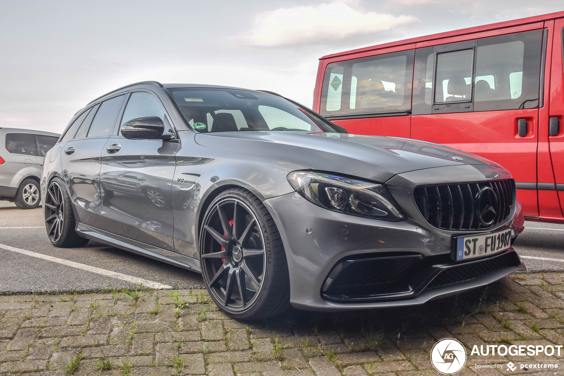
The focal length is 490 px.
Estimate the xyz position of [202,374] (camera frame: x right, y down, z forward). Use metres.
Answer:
(-0.37, 0.86, 2.27)

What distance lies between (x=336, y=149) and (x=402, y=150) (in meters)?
0.42

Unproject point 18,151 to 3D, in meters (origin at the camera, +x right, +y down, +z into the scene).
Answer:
(-5.76, -0.80, 10.72)

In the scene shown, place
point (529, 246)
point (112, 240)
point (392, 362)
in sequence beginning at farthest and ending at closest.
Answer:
1. point (529, 246)
2. point (112, 240)
3. point (392, 362)

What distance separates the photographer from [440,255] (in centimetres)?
247

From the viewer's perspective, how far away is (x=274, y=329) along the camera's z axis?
278 centimetres

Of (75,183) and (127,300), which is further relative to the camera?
(75,183)

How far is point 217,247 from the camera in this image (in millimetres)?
3051

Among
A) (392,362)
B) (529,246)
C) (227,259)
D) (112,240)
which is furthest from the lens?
(529,246)

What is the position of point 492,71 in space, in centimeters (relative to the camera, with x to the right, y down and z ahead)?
(223, -123, 520)

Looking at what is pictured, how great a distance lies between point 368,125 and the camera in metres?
6.18

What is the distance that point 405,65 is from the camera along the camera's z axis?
233 inches

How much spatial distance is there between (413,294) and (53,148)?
15.5 feet

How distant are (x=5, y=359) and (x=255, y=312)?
125cm

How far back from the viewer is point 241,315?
2.79 m

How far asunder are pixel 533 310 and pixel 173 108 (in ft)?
9.06

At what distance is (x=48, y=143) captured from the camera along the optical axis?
11.3 meters

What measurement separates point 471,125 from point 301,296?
3603 mm

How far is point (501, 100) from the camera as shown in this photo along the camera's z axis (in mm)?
5102

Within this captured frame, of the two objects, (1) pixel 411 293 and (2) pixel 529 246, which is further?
(2) pixel 529 246

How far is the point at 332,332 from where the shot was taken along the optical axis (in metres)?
2.72

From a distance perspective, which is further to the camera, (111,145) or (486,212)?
(111,145)

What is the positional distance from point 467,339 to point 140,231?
240 centimetres
